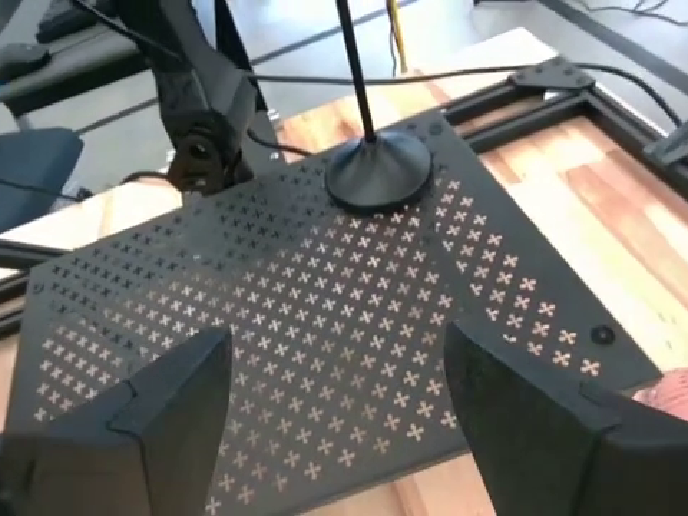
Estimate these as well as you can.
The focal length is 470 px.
Depth-wise, of the spot at pixel <627, 145> and the spot at pixel <205, 152>, the nearer is the spot at pixel <205, 152>.
Between the spot at pixel <582, 473> and the spot at pixel <426, 178>, the more distant from the lens is the spot at pixel <426, 178>.
Looking through the camera, the spot at pixel <16, 420> is about twenty-five centimetres away.
The camera's distance to the spot at pixel <125, 152> comes out to two hundred fifteen centimetres.
